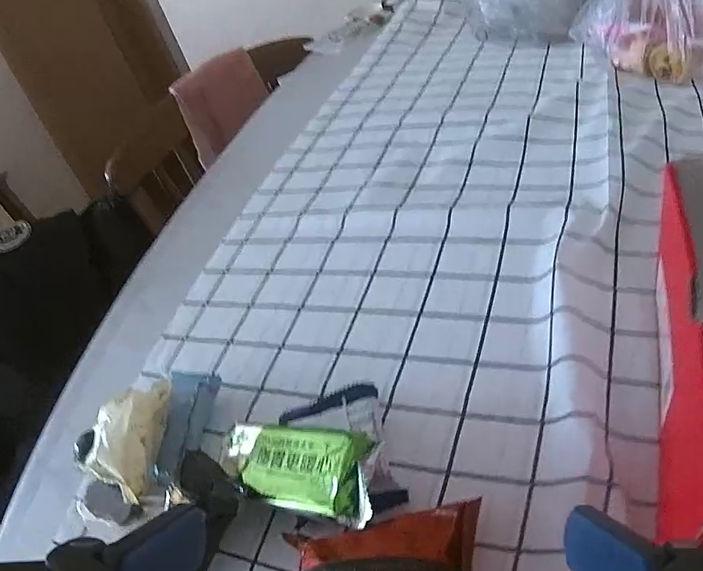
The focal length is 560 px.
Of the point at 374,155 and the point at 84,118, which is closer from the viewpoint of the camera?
the point at 374,155

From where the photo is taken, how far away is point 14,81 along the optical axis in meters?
1.795

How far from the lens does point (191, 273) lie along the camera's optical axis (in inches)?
19.93

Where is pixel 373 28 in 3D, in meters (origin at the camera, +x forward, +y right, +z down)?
(0.883, 0.031, -0.445)

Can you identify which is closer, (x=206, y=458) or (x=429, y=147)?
(x=206, y=458)

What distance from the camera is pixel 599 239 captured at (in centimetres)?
37.5

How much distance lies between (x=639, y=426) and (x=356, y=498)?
6.37 inches

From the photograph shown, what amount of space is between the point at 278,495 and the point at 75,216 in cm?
70.1

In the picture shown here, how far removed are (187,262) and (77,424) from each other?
0.607ft

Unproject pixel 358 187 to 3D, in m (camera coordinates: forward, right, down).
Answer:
(0.519, 0.006, -0.092)

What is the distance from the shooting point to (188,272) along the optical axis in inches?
20.11

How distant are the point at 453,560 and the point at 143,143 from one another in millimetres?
788

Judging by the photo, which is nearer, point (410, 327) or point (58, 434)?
point (410, 327)

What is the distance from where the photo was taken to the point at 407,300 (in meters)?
0.395

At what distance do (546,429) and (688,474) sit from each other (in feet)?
0.374

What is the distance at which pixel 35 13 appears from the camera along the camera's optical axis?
6.052ft

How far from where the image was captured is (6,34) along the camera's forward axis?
5.644 feet

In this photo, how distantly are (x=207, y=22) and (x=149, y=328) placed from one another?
1009mm

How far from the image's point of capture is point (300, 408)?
0.331 metres

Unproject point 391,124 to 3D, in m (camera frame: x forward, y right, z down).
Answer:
(0.598, 0.042, -0.179)

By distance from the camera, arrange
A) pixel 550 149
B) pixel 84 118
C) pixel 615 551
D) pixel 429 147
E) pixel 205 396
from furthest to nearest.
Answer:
pixel 84 118 → pixel 429 147 → pixel 550 149 → pixel 205 396 → pixel 615 551

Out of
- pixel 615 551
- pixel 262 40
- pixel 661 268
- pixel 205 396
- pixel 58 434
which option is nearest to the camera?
pixel 615 551

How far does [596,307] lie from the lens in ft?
1.102
